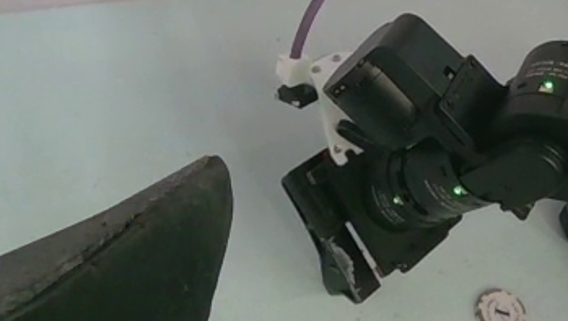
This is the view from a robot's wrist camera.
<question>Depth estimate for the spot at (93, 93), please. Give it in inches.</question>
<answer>approx. 26.2 inches</answer>
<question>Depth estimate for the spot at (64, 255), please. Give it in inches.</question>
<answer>approx. 4.0 inches</answer>
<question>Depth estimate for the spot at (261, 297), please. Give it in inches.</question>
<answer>approx. 21.9 inches</answer>
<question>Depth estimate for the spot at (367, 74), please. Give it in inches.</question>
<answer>approx. 14.8 inches</answer>
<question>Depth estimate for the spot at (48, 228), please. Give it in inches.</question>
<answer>approx. 23.0 inches</answer>
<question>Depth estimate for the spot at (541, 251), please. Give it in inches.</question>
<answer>approx. 23.4 inches</answer>
